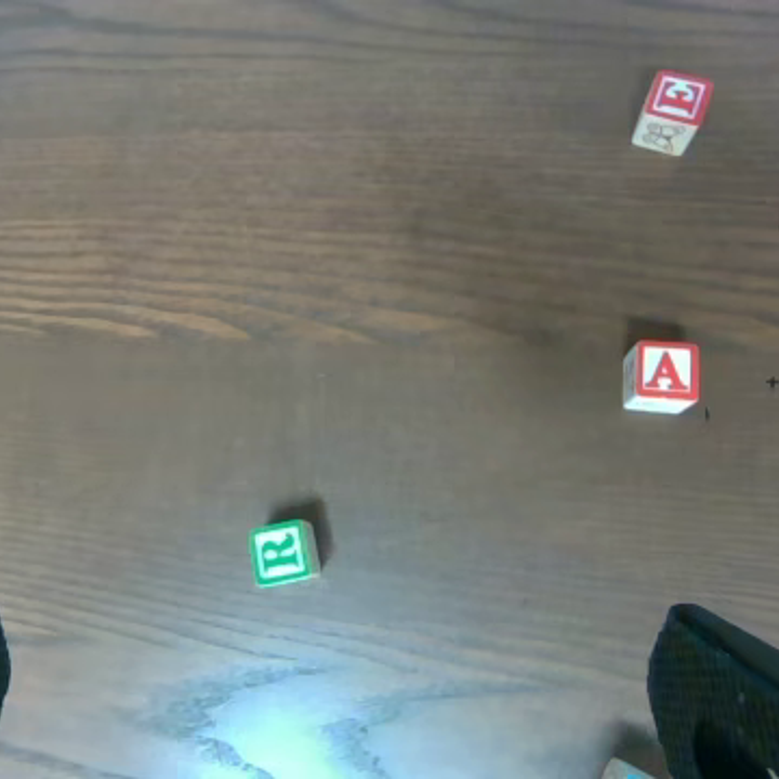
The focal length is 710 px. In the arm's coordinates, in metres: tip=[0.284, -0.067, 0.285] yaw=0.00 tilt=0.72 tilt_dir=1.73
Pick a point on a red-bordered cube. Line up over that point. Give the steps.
Red-bordered cube: at (665, 360)
Where the gripper would land: (395, 589)
Offset right in the image ~ 0.138 m
Offset up in the image ~ 0.113 m
Image right, in the arm's axes = (cos(yaw), sin(yaw)) = (cos(0.00), sin(0.00)) = (1.000, 0.000)
Image up, in the arm's axes = (-sin(yaw), cos(yaw)) = (0.000, 1.000)
Move = offset right * image right + offset up * image up = 0.138 * (1.000, 0.000) + 0.113 * (0.000, 1.000) = (0.138, 0.113) m
Goal = tip + move = (0.284, -0.067) + (0.138, 0.113) = (0.422, 0.046) m
Length of the move = sqrt(0.138**2 + 0.113**2) = 0.178 m
Lined up before moving (within 0.02 m)? 0.178 >= 0.02, so no
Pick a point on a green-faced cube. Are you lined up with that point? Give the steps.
Green-faced cube: at (284, 555)
Where the gripper would land: (395, 589)
Offset right in the image ~ -0.056 m
Offset up in the image ~ 0.017 m
Image right, in the arm's axes = (cos(yaw), sin(yaw)) = (cos(0.00), sin(0.00)) = (1.000, 0.000)
Image up, in the arm's axes = (-sin(yaw), cos(yaw)) = (0.000, 1.000)
Move = offset right * image right + offset up * image up = -0.056 * (1.000, 0.000) + 0.017 * (0.000, 1.000) = (-0.056, 0.017) m
Goal = tip + move = (0.284, -0.067) + (-0.056, 0.017) = (0.228, -0.050) m
Length of the move = sqrt((-0.056)**2 + 0.017**2) = 0.059 m
Lined up (within 0.02 m)? 0.059 >= 0.02, so no
